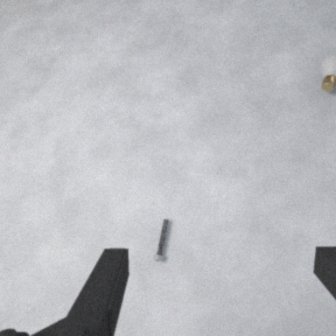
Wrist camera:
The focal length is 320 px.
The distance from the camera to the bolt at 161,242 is 324 millimeters.
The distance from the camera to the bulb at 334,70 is 348 millimeters.
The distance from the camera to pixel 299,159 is 333 millimeters.
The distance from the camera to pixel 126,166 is 393 millimeters.
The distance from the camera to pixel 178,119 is 408 millimeters.
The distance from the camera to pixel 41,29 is 611 millimeters.
